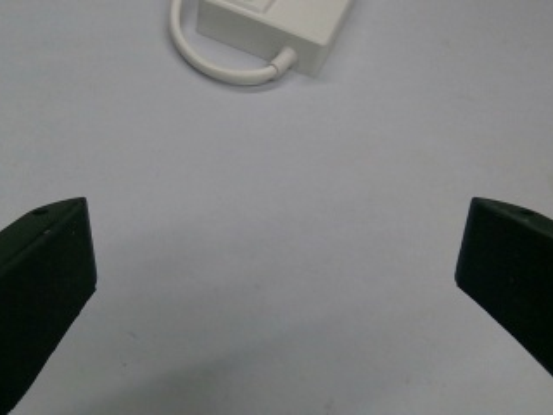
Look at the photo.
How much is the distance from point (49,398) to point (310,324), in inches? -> distance from point (49,398) to point (310,324) is roughly 3.9 inches
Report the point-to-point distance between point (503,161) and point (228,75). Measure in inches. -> As the crow flies, point (503,161) to point (228,75) is 6.9 inches.
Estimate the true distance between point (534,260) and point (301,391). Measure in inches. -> The 3D distance between point (534,260) and point (301,391) comes to 3.8 inches.
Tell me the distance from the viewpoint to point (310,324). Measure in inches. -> From where the picture was taken, point (310,324) is about 6.2 inches away.
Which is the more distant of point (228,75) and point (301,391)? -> Given point (228,75) and point (301,391), the farther one from the lens is point (228,75).
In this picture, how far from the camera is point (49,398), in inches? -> The range from the camera to point (49,398) is 4.8 inches.
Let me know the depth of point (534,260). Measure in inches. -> Seen from the camera, point (534,260) lies at a depth of 3.1 inches.
